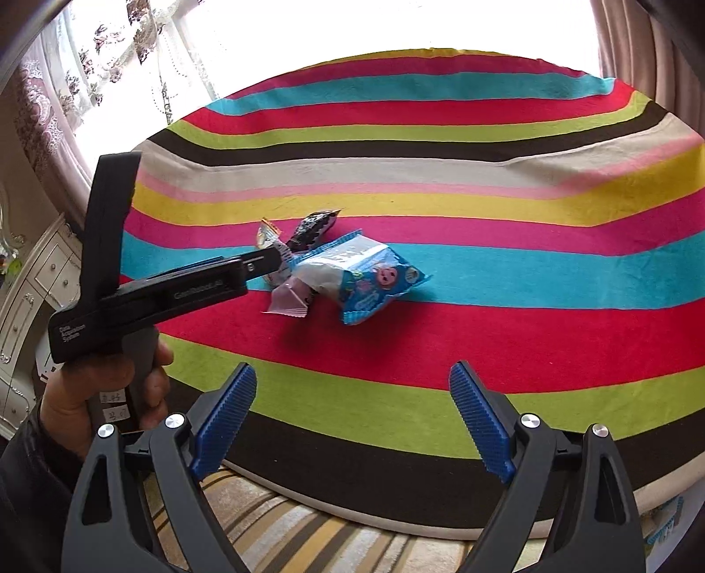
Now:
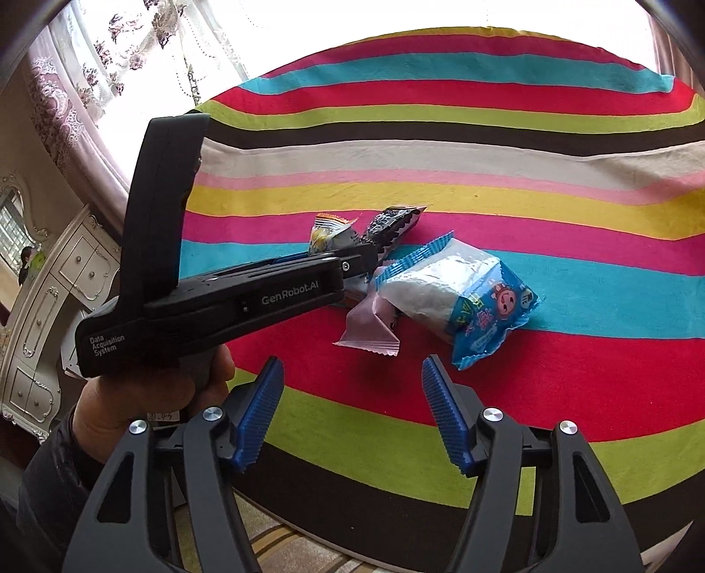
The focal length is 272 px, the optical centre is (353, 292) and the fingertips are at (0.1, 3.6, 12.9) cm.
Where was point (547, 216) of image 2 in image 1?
[454, 213]
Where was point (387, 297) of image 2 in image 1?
[299, 276]
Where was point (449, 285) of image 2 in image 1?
[338, 264]
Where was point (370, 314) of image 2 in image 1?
[287, 288]
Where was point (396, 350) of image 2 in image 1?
[305, 313]
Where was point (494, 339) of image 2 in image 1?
[377, 303]
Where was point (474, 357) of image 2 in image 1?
[355, 313]
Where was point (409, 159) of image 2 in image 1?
[342, 174]
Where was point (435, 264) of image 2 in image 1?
[335, 251]
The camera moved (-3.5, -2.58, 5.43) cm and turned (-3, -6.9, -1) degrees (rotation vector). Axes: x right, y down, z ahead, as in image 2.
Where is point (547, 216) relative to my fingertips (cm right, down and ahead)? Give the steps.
In image 1: (454, 213)
Lens distortion: too large to triangulate
Estimated depth ≈ 18.7 cm
Right of the camera ≈ 17.0 cm
Down from the camera ≈ -6.7 cm
Offset = (right, down, depth) - fingertips = (17.0, -6.7, 18.7) - (0.1, 3.6, 12.9) = (16.9, -10.3, 5.8) cm
Is that point where the fingertips would close? no
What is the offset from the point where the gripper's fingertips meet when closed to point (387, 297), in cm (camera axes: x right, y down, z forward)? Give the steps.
In image 1: (299, 276)
Lens distortion: small
Without the rotation = (299, 276) rotated by (3, 6.9, 1) degrees = (333, 261)
Disparity in x = 333 - 387 = -54 px
Pixels from centre = 333 - 353 = -20 px
Depth = (focal length * move right - pixels from centre * move ahead) / disparity = (272 * (-3.5) - (-20) * 5.43) / (-54) = (-952 - (-108.6)) / (-54) = -843.4 / (-54) = 15.6 cm
Right of the camera = (x - centre x) * depth / focal length = (387 - 353) * 15.6 / 272 = 1.9 cm
Down from the camera = (y - centre y) * depth / focal length = (297 - 292) * 15.6 / 272 = 0.3 cm
Offset = (right, down, depth) - fingertips = (1.9, 0.3, 15.6) - (0.1, 3.6, 12.9) = (1.8, -3.3, 2.7) cm
Is that point where the fingertips would close? no
